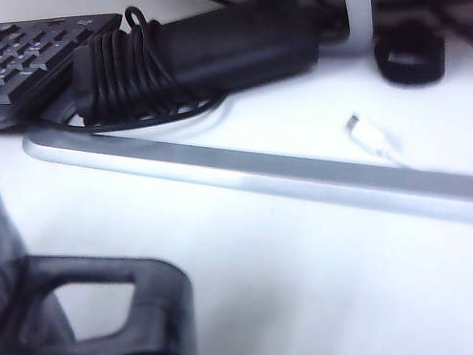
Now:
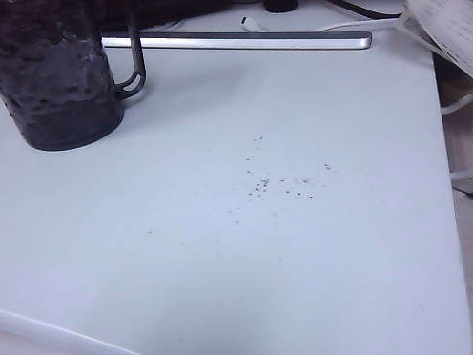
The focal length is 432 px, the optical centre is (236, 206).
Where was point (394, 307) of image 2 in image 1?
out of view
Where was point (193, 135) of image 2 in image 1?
out of view
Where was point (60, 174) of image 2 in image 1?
out of view
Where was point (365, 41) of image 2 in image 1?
out of view
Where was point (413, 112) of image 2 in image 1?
out of view
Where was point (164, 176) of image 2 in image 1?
out of view
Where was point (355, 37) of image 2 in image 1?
out of view
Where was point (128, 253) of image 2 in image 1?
out of view
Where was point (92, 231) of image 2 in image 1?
out of view
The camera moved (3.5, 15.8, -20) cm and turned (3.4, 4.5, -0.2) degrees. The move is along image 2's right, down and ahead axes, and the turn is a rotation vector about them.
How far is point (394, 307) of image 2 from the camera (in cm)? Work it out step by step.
Match in image 1: out of view, so can't triangulate
Depth: about 17.2 cm
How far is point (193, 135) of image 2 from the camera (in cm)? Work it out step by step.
Match in image 1: out of view, so can't triangulate
Depth: about 28.8 cm
